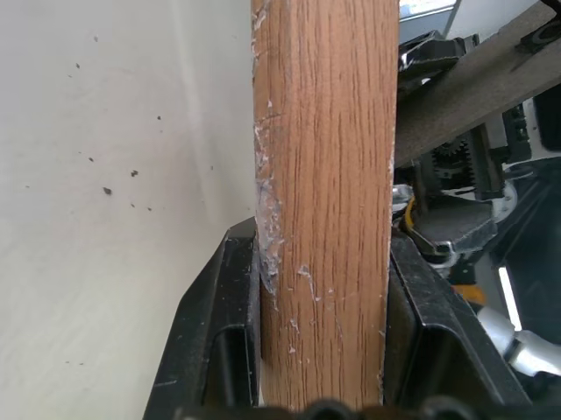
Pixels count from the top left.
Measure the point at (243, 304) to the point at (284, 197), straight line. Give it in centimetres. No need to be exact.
That's roughly 2 centimetres.
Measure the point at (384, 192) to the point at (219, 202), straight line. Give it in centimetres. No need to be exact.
That's roughly 19 centimetres.
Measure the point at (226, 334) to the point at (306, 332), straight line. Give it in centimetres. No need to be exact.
That's roughly 2 centimetres.
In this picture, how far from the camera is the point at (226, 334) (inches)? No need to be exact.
Estimated at 2 inches.
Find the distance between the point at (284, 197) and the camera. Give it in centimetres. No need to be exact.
Estimated at 6 centimetres.
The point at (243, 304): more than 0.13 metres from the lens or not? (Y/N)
N
